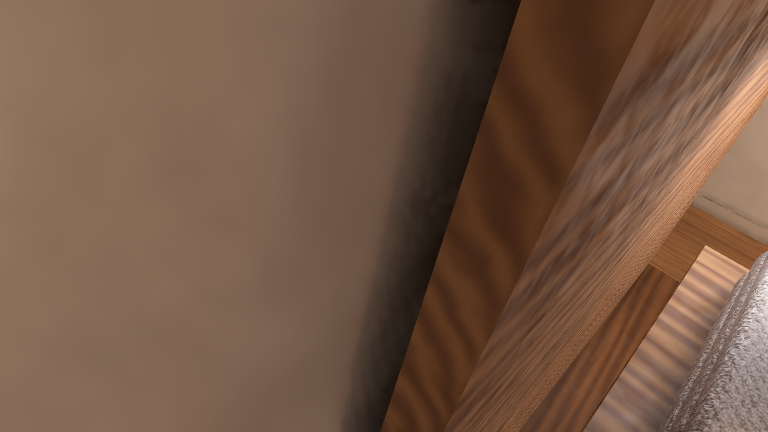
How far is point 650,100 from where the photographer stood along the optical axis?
11.30 inches

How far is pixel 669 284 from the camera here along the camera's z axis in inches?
99.28

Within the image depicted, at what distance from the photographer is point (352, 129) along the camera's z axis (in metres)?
0.271

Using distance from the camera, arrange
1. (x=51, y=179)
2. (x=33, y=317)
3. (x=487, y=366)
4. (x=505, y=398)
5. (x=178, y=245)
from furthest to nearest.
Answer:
(x=505, y=398), (x=487, y=366), (x=178, y=245), (x=33, y=317), (x=51, y=179)

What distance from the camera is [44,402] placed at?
0.215 meters

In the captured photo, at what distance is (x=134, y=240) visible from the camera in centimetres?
20.3

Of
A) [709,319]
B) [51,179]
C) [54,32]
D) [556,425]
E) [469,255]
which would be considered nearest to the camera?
[54,32]

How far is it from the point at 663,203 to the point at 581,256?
0.521 meters

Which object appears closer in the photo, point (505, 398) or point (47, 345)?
point (47, 345)

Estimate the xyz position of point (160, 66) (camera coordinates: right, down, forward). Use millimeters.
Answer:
(-72, -48, 171)

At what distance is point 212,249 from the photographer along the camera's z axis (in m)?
0.241

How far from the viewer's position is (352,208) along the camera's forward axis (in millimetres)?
316

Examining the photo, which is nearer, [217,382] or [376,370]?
[217,382]

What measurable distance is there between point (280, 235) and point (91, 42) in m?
0.141

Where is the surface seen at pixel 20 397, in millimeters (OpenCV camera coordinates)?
(-140, 70, 204)

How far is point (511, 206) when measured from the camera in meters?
0.269

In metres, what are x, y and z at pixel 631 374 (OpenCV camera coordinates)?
(0.419, 0.268, 0.895)

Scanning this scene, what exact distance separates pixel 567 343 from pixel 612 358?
1278mm

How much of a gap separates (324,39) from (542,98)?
98 mm

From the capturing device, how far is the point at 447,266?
32.0cm

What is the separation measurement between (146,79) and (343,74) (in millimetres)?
94

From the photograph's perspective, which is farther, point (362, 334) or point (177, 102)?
point (362, 334)

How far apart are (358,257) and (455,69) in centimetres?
13.7
